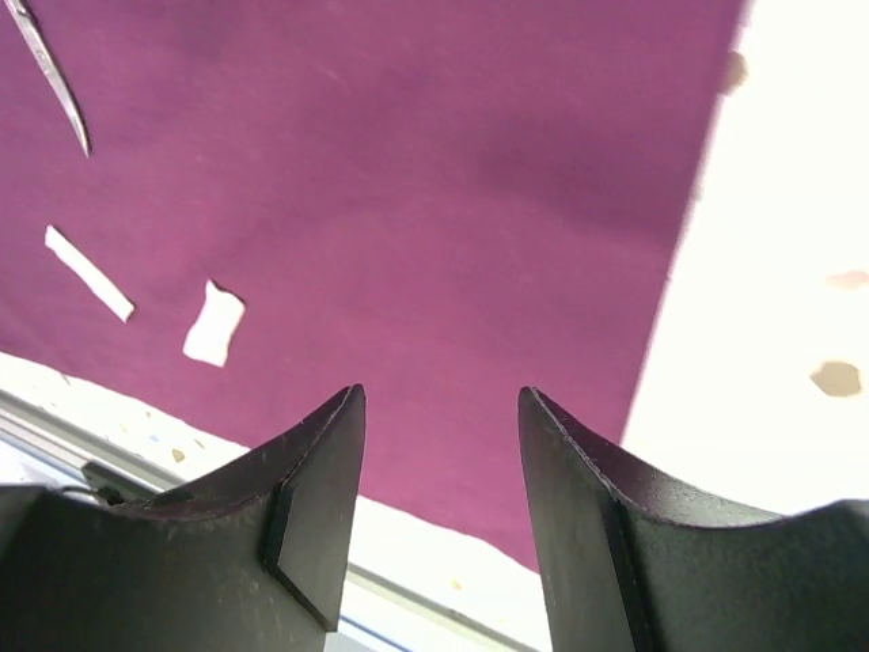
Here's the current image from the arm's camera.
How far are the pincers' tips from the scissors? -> 10.7 in.
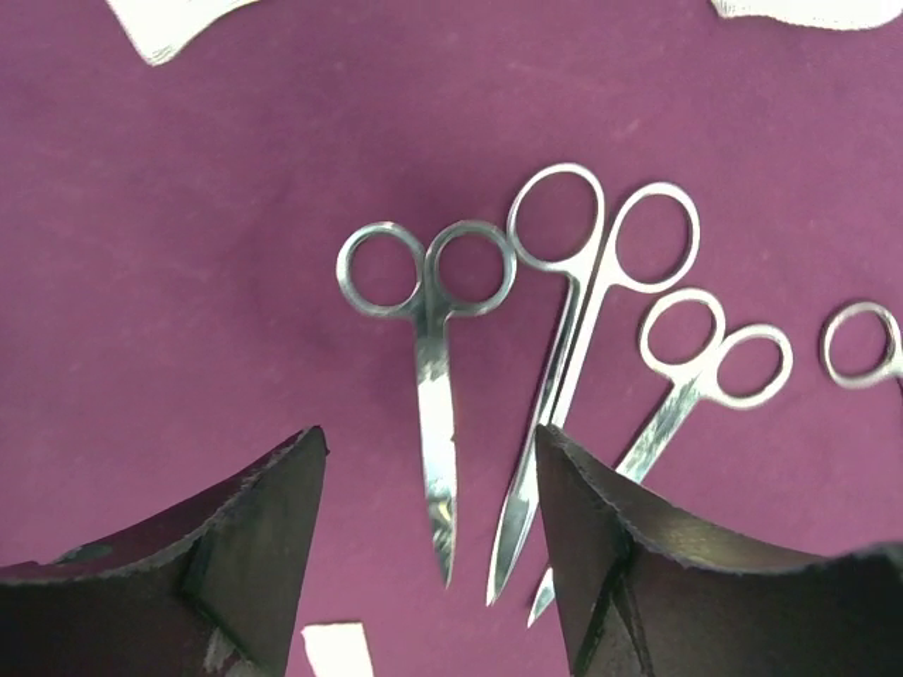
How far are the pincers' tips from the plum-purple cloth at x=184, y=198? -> 4.0 in.
